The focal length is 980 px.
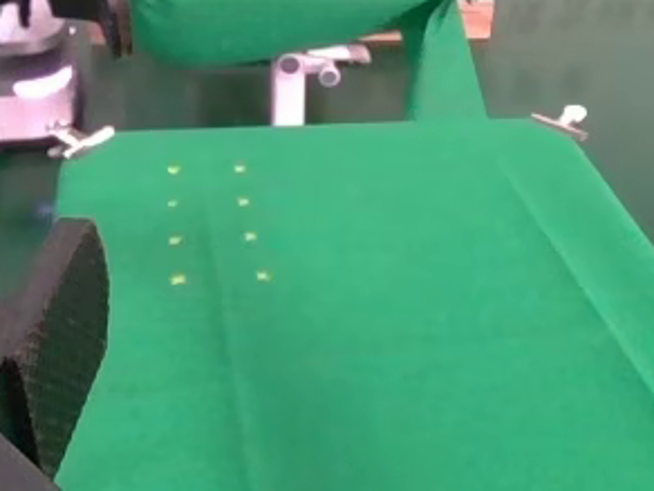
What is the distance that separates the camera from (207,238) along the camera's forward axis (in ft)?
2.95

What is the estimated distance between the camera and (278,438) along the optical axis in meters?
0.70

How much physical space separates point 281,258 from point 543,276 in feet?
0.75

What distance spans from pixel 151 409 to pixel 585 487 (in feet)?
1.02

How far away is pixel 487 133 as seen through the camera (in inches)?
40.50

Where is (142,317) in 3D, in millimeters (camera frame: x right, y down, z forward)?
(-151, 58, 811)

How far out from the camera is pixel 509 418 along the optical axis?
2.325 ft

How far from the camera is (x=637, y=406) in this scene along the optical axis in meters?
0.71

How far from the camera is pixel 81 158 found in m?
1.02

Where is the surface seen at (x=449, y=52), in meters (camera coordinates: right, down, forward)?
(0.191, -0.300, 1.502)

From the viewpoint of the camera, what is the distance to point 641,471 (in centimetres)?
66.3

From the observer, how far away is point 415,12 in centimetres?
155.8

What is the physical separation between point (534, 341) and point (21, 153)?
1460 millimetres

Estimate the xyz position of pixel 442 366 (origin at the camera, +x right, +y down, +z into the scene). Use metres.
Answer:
(0.089, 0.092, 0.754)

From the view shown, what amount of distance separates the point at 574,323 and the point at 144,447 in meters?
0.35

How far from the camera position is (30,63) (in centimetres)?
192.5
